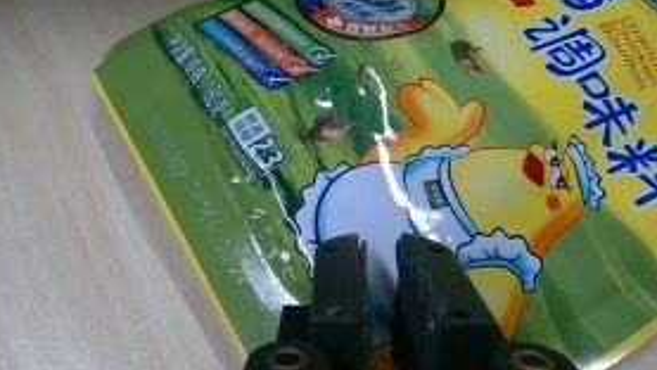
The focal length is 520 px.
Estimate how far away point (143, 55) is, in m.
0.141
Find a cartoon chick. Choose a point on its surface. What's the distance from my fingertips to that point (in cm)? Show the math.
Where the fingertips would meet: pixel (366, 279), depth ≈ 11.2 cm
Cartoon chick: pixel (492, 200), depth ≈ 11.6 cm
Ahead = object depth - fingertip depth = 11.6 - 11.2 = 0.4 cm
Right of the fingertips ≈ 2.9 cm
Down from the fingertips ≈ -1.7 cm
Total distance = √(ahead² + right² + down²) = √(0.4² + 2.9² + (-1.7)²) = 3.4 cm
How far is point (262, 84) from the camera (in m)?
0.130
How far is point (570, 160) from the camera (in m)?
0.123
